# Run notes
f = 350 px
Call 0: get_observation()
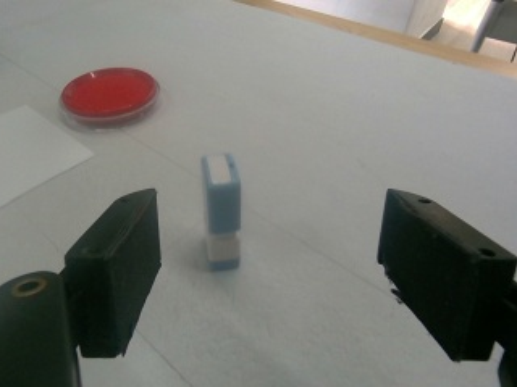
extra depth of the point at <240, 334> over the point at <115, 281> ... 9.2 centimeters
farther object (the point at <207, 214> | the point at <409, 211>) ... the point at <207, 214>
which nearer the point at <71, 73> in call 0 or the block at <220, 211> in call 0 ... the block at <220, 211> in call 0
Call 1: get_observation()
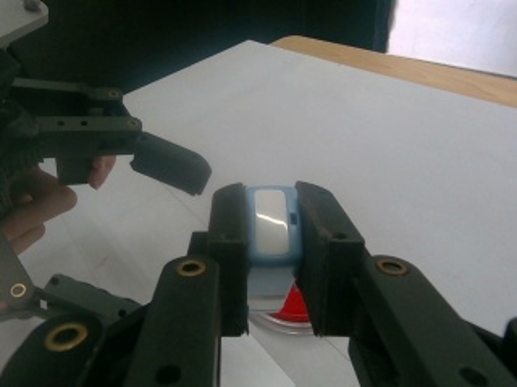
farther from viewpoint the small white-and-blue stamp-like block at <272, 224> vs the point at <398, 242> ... the point at <398, 242>
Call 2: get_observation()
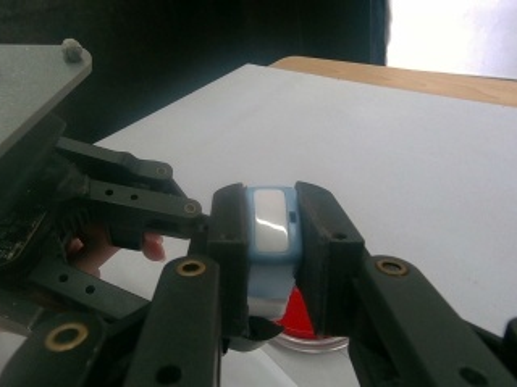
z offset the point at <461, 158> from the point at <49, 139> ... 20.1 centimeters
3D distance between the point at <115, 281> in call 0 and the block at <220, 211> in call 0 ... 8.5 centimeters
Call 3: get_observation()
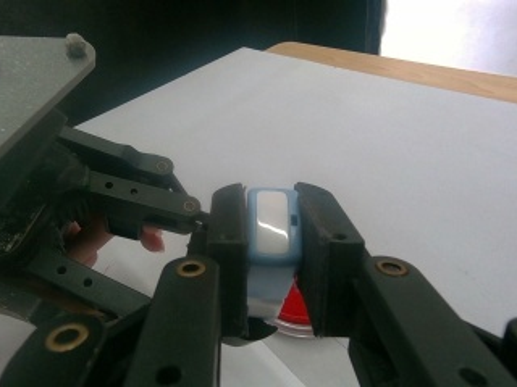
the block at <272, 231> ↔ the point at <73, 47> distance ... 7.4 centimeters
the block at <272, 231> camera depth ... 8.9 centimeters
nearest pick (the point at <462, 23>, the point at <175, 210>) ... the point at <175, 210>
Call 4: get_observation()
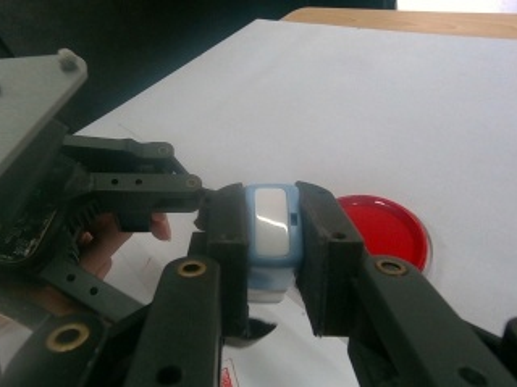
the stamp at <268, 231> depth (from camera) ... 9.0 centimeters
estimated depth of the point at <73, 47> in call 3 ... 9.3 centimeters
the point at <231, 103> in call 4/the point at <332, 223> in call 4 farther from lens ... the point at <231, 103> in call 4
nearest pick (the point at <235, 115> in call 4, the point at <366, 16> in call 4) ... the point at <235, 115> in call 4
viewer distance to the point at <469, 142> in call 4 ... 26.6 centimeters
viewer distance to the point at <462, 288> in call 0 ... 7.2 centimeters
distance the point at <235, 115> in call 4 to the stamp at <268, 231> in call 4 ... 31.0 centimeters
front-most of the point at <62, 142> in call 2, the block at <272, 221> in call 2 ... the block at <272, 221> in call 2
